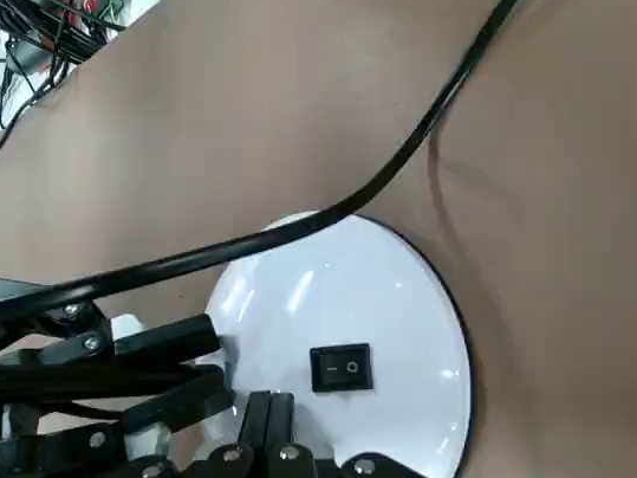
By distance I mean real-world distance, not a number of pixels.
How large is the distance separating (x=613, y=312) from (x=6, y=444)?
7.15 inches

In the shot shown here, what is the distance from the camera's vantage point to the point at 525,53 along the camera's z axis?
0.164 meters

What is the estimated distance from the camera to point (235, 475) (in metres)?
0.099

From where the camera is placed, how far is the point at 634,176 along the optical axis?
13.7 centimetres

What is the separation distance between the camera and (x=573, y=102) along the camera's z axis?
0.151 metres

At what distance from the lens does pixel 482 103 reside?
17.0 centimetres

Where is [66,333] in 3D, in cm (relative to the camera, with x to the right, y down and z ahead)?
(-9.8, 3.7, 17.3)

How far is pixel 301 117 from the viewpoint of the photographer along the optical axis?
22.7 cm

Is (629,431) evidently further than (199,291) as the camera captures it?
No

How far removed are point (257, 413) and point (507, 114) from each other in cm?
13.1

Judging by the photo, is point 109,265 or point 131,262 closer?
point 131,262

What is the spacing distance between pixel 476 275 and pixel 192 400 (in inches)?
4.40

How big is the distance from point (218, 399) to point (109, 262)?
0.638 ft

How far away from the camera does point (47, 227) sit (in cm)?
41.2

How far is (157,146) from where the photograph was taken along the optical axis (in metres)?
0.311

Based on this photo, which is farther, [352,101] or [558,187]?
[352,101]

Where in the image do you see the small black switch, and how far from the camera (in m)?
(343,367), 0.171 m

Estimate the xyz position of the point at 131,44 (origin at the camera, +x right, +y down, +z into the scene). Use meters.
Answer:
(-0.151, -0.157, 0.367)
